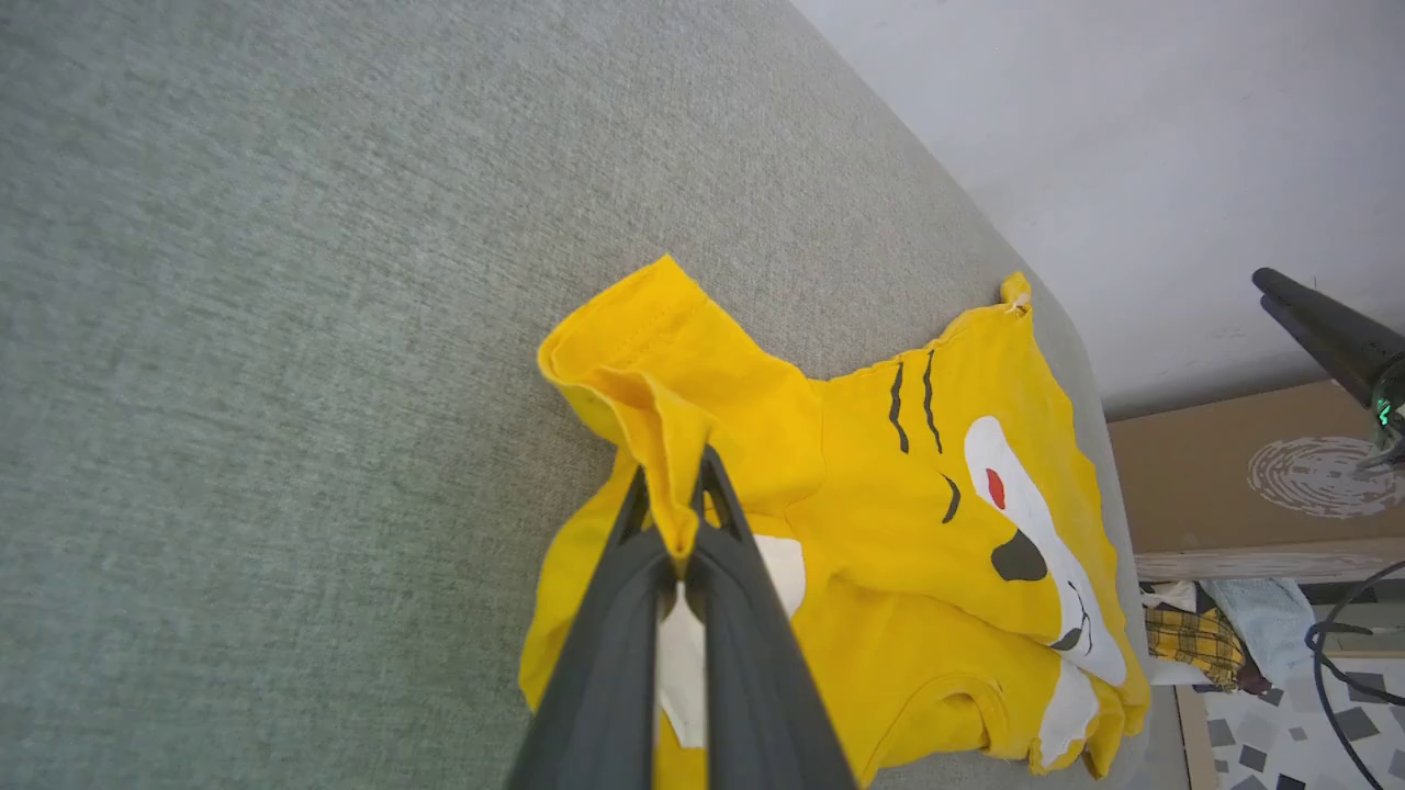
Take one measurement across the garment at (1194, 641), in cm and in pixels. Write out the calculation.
Real size ≈ 11.1 cm
Edges: (1184, 662), (1211, 609)
Size in the image = sqrt((1211 - 1184)^2 + (662 - 609)^2) = 59 px
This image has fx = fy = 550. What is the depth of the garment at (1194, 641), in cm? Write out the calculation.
Distance = focal length * real size / size in the image = 550 * 11.1 / 59 = 103.5 cm
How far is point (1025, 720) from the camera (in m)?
0.252
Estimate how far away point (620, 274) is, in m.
0.167
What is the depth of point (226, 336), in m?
0.105
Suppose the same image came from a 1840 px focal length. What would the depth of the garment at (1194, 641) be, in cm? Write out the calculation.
Distance = focal length * real size / size in the image = 1840 * 11.1 / 59 = 346.2 cm
